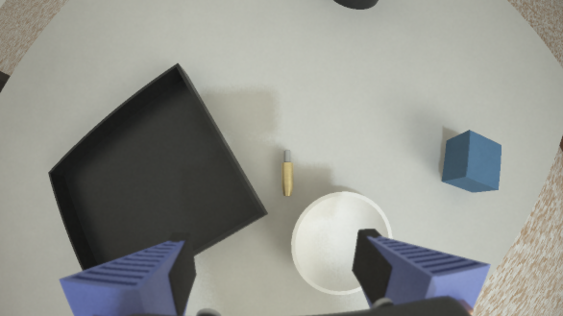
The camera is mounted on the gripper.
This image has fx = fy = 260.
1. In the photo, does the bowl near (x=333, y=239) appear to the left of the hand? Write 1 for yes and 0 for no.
0
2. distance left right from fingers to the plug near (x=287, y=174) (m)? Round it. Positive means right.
0.02
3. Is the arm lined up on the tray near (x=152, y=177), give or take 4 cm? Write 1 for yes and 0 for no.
0
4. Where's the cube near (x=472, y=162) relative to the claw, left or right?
right
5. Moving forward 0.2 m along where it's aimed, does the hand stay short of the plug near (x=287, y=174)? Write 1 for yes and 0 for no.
0
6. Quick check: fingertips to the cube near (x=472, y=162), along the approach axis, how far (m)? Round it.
0.07
